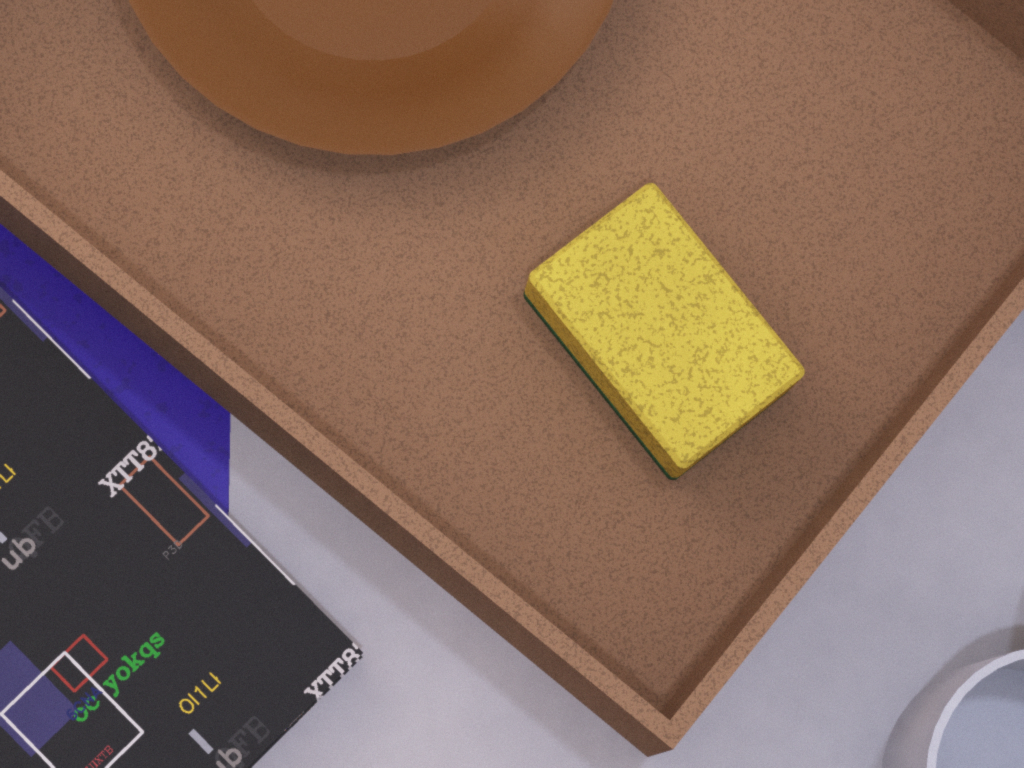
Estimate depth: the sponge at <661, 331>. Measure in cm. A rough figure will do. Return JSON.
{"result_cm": 94}
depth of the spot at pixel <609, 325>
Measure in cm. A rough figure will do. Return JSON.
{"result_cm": 94}
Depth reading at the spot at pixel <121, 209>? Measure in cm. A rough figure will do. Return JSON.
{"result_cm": 97}
